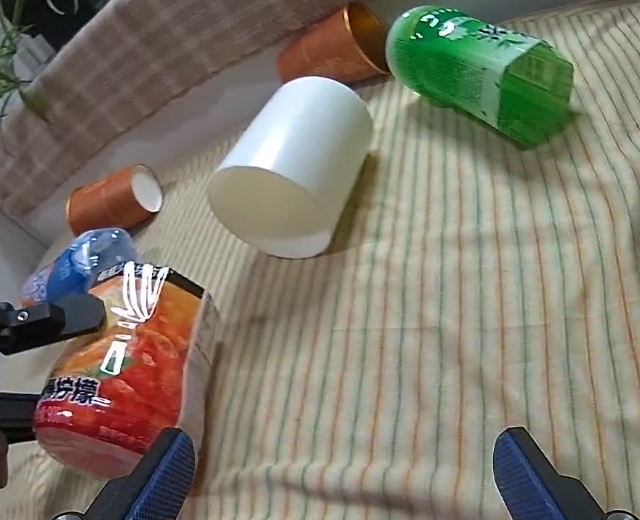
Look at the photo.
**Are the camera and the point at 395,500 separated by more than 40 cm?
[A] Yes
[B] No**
[B]

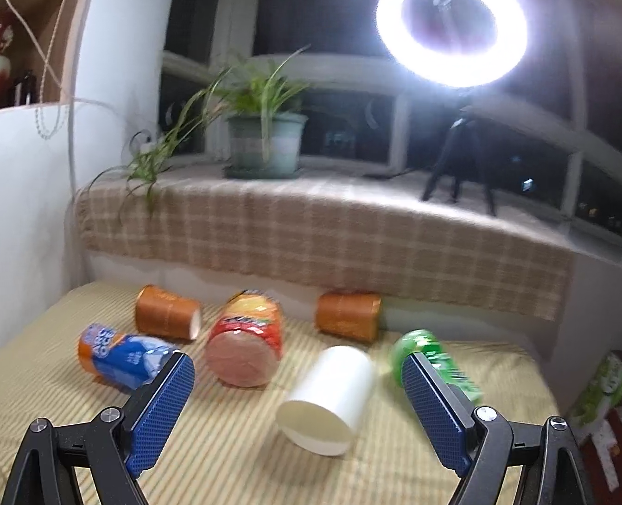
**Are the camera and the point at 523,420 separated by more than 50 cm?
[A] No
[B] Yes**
[A]

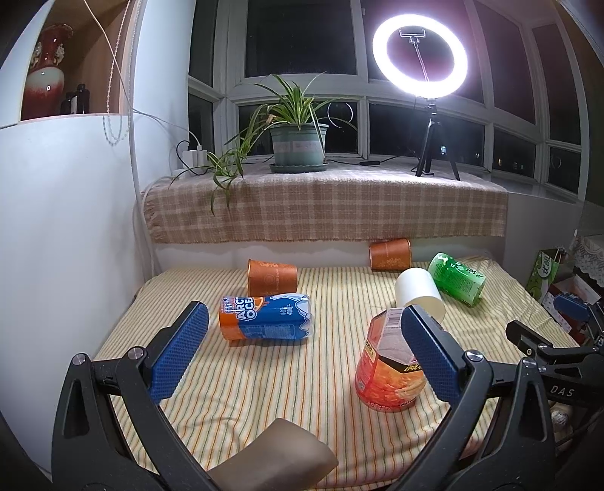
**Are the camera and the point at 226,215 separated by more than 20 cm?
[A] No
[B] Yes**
[B]

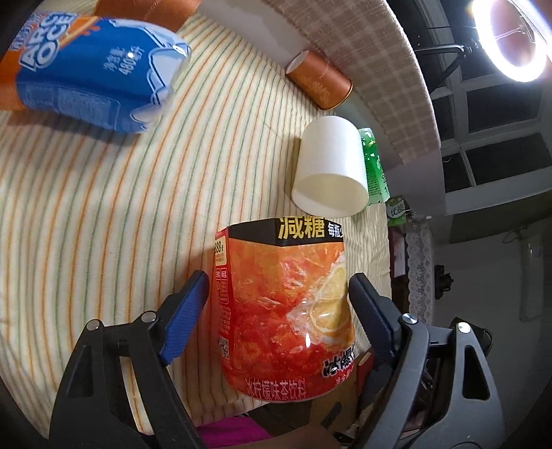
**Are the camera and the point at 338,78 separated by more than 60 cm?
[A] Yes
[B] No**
[B]

